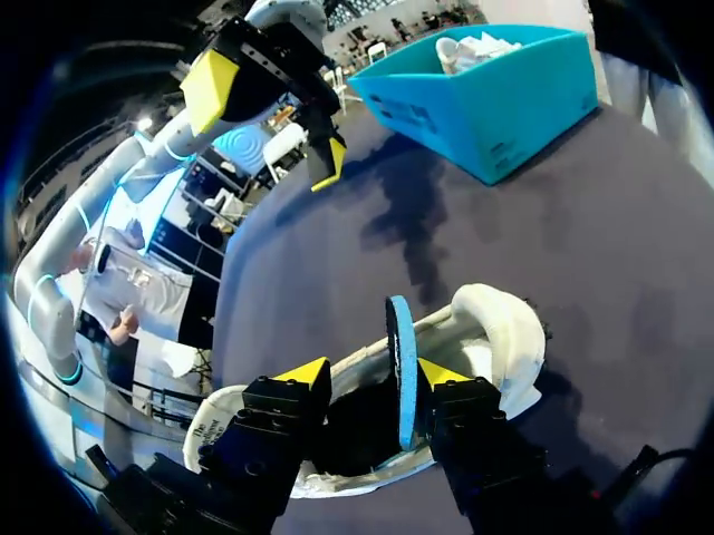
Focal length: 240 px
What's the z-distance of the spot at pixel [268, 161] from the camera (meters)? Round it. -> 1.48
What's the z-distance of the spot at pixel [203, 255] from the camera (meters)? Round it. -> 2.47
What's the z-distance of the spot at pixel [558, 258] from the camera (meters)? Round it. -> 0.16
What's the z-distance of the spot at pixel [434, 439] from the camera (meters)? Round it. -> 0.07
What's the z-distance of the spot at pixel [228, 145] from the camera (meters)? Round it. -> 2.25
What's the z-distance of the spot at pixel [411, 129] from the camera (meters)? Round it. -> 0.33
